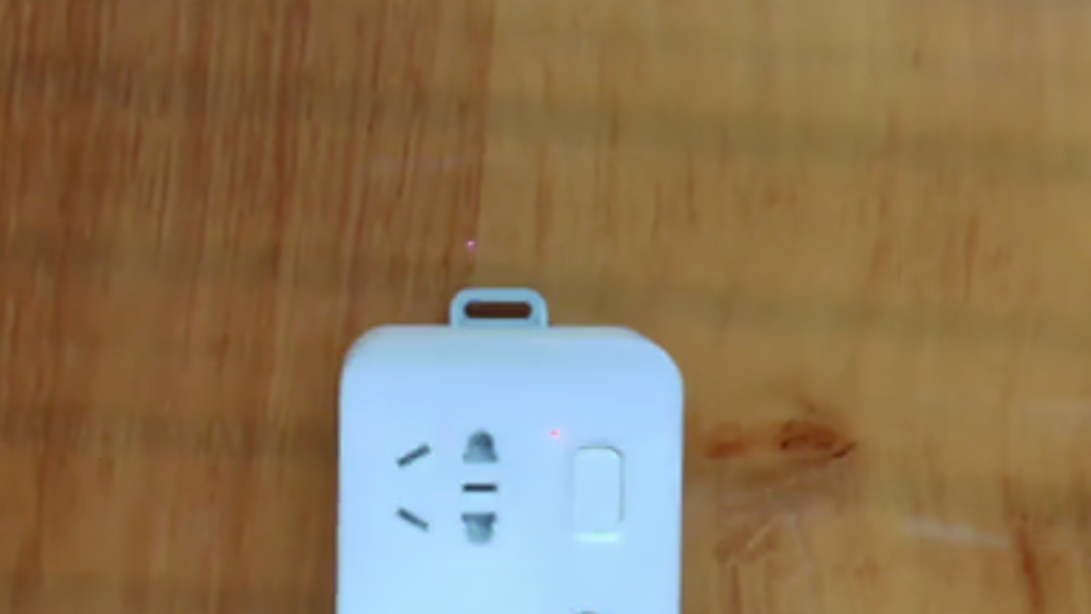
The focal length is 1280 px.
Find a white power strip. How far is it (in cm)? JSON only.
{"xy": [507, 410], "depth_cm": 27.3}
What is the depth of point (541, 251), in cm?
30.0
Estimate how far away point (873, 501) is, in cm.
30.4
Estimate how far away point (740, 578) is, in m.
0.304
